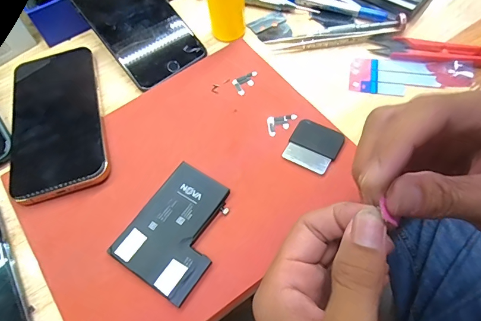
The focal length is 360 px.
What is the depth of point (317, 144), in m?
0.291
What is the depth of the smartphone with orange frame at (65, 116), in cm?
31.3
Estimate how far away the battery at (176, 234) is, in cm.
26.5
